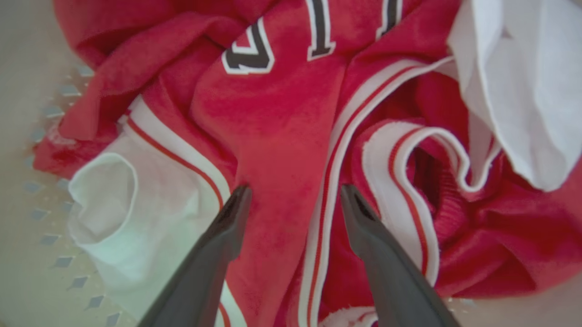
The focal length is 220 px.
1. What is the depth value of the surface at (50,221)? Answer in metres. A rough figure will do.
About 0.11 metres.
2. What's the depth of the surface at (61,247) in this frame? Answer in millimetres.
About 113 millimetres.
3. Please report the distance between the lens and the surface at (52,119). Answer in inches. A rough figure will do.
About 4 inches.
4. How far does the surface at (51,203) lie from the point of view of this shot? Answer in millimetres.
About 117 millimetres.
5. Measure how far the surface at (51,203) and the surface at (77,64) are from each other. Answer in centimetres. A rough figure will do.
About 8 centimetres.
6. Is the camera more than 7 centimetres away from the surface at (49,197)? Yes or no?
Yes.
